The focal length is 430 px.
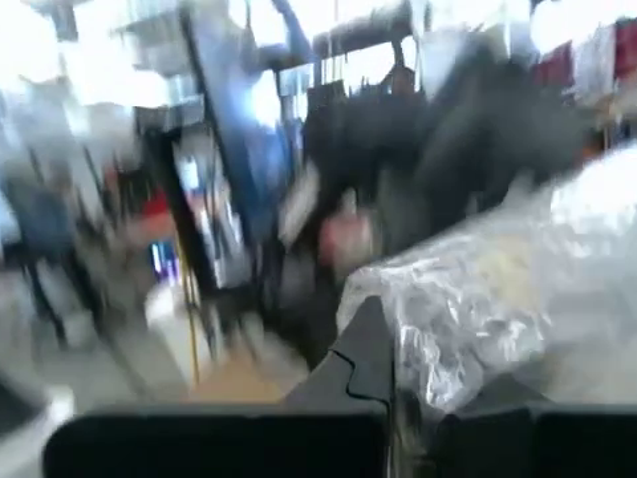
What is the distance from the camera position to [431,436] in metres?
0.069

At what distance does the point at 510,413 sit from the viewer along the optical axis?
42 millimetres

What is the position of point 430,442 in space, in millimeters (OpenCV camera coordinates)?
(19, 34, 70)

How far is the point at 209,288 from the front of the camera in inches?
39.96

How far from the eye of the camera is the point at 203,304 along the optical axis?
1.023 metres

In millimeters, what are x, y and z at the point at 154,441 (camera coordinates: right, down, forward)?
(-13, 17, 36)

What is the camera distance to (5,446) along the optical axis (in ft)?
4.382

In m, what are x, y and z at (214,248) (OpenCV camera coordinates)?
(-0.244, 0.024, 1.038)

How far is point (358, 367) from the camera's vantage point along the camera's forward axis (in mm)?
67

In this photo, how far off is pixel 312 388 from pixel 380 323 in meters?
0.027

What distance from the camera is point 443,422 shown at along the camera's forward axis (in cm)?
6.3

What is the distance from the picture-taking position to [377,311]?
9.2cm

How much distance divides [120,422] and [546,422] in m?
0.036

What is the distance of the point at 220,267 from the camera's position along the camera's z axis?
1.027 meters
